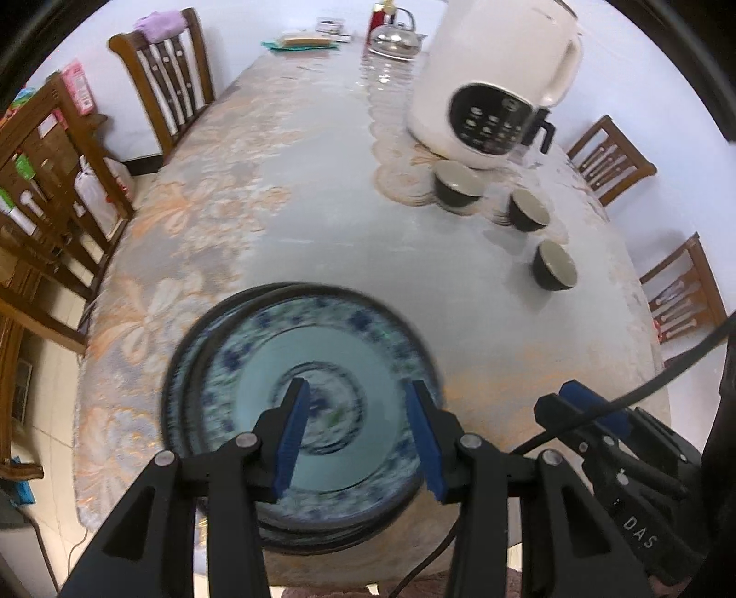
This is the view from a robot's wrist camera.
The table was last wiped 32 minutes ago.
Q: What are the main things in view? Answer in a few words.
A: Plates, small cups, cream appliance, table, chairs
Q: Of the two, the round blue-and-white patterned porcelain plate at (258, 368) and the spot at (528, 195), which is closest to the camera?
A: The round blue-and-white patterned porcelain plate at (258, 368).
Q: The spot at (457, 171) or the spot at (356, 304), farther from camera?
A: The spot at (457, 171).
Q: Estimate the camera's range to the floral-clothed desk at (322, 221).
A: 24.0 centimeters.
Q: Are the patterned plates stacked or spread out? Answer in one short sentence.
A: The patterned plates are stacked.
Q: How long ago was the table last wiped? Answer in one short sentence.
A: The table was last wiped 32 minutes ago.
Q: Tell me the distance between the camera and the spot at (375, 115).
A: 34.8 centimeters.
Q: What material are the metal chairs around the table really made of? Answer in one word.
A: Wood
